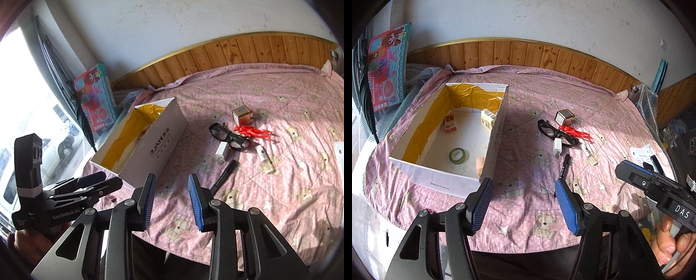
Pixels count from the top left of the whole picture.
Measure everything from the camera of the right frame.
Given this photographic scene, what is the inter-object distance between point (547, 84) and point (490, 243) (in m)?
0.74

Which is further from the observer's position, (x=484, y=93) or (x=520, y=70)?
(x=520, y=70)

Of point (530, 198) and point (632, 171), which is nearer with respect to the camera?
point (632, 171)

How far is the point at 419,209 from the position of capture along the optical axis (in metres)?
0.21

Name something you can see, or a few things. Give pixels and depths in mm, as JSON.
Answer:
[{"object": "pink bear-print quilt", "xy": [524, 206], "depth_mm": 267}]

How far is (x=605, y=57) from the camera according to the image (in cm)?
59.7

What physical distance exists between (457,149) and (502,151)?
0.413 feet

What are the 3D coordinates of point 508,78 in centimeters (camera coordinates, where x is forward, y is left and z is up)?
(64.3, 8.6, 36.5)

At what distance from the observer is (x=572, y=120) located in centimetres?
45.4

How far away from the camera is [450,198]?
0.836 feet

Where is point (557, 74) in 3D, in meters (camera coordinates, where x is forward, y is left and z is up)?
(0.713, -0.205, 0.441)

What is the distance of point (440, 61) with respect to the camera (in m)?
0.58

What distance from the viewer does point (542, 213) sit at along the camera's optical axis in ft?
0.87

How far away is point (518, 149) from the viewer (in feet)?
1.22

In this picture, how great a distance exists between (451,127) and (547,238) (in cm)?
40.7

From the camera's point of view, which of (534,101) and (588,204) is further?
(534,101)

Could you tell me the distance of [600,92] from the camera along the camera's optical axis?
0.77 metres

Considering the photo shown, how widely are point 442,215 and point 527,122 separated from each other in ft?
1.35
